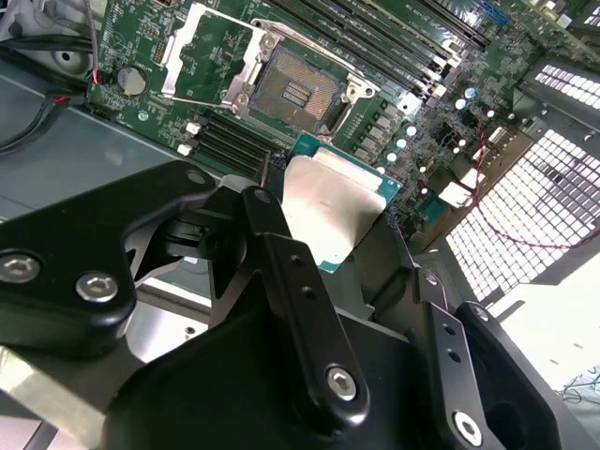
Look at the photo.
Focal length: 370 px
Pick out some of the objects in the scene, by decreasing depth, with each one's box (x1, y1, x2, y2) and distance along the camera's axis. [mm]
1. black cable: [0, 46, 88, 91]; 292 mm
2. green motherboard: [88, 0, 600, 228]; 280 mm
3. black cable: [0, 35, 92, 53]; 276 mm
4. black cable: [34, 1, 90, 36]; 275 mm
5. black cable: [0, 94, 83, 156]; 259 mm
6. black cable: [83, 0, 99, 84]; 238 mm

